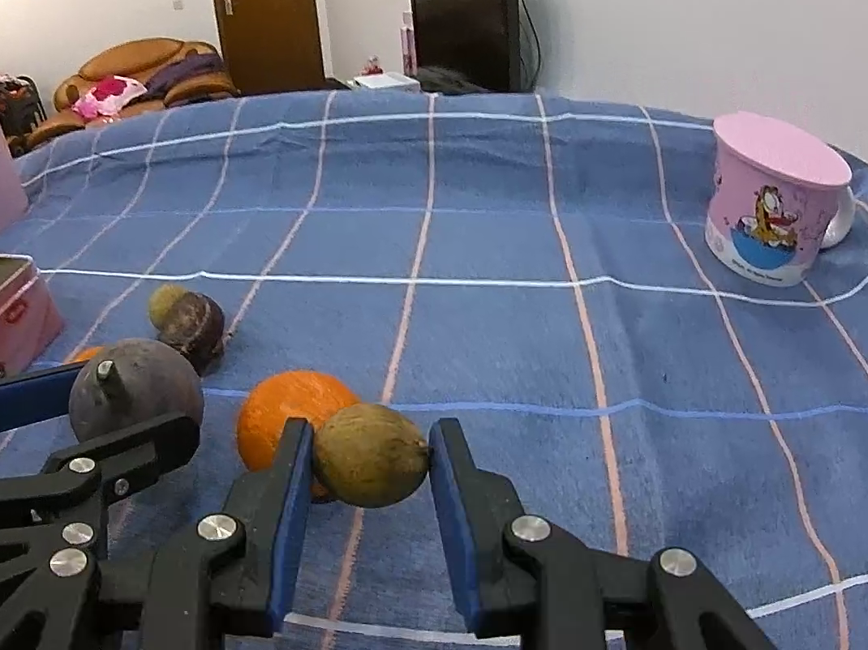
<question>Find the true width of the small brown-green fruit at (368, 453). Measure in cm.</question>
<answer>The small brown-green fruit at (368, 453) has a width of 2.5 centimeters.</answer>
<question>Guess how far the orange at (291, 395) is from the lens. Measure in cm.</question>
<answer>The distance between the lens and the orange at (291, 395) is 16.4 centimeters.</answer>
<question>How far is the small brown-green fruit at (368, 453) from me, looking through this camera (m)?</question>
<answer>In camera coordinates, the small brown-green fruit at (368, 453) has a depth of 0.106 meters.</answer>
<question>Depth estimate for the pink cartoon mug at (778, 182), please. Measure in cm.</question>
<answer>In this image, the depth of the pink cartoon mug at (778, 182) is roughly 20.1 centimeters.</answer>
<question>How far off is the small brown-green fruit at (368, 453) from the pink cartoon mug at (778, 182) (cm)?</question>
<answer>The 3D distance between the pink cartoon mug at (778, 182) and the small brown-green fruit at (368, 453) comes to 26.7 centimeters.</answer>
